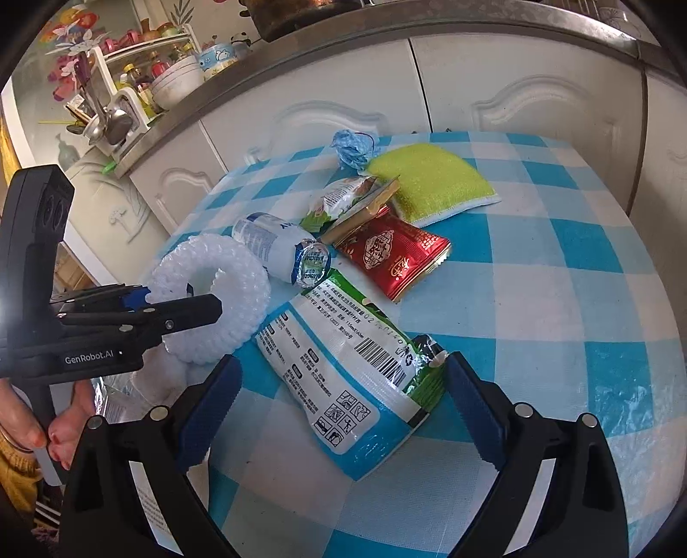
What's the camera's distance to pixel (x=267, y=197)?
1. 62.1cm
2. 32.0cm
2

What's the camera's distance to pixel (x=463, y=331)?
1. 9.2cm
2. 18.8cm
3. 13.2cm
3

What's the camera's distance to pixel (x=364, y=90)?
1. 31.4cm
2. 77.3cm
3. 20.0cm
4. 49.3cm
1

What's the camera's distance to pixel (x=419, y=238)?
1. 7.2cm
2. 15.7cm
2

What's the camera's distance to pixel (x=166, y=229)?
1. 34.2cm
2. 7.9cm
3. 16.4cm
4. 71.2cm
4

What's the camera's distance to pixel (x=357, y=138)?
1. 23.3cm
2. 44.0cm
1

